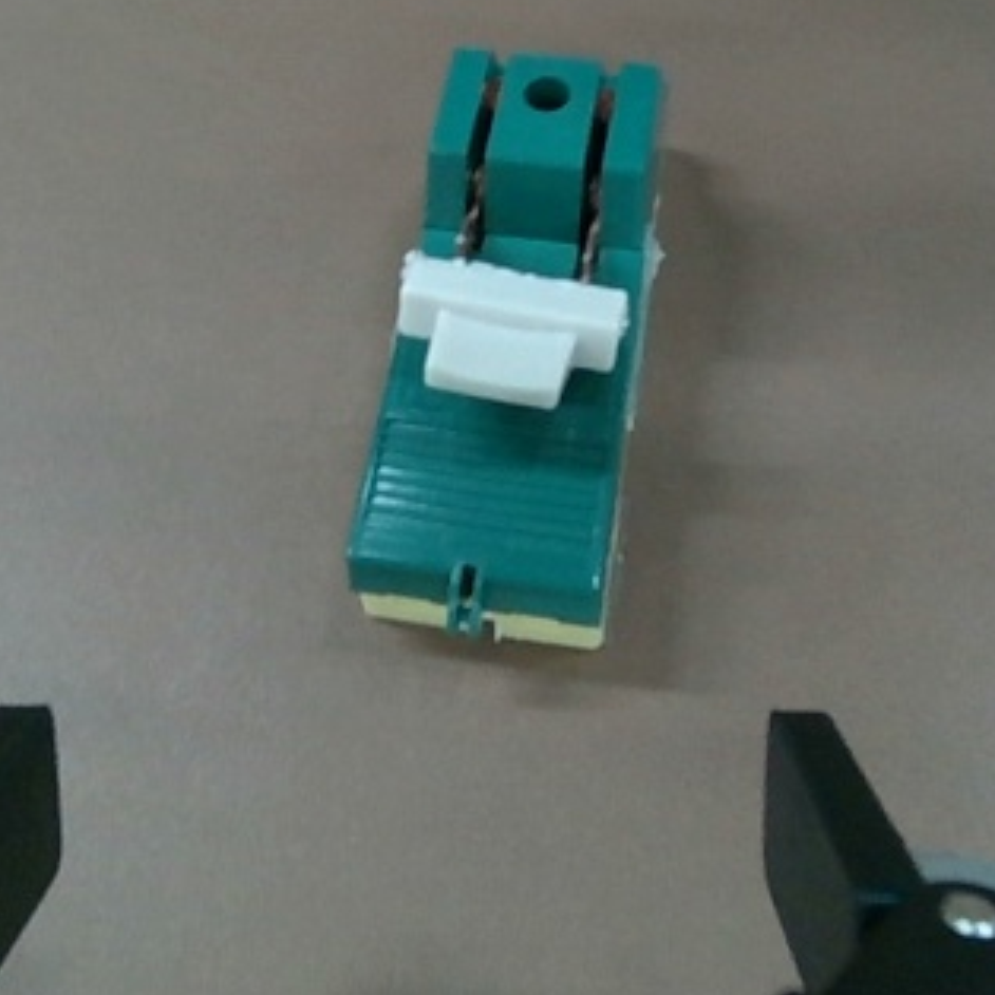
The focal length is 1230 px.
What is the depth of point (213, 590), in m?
0.233
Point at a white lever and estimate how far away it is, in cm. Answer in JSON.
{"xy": [505, 337], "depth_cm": 20.4}
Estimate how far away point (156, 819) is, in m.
0.211
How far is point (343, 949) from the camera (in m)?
0.198
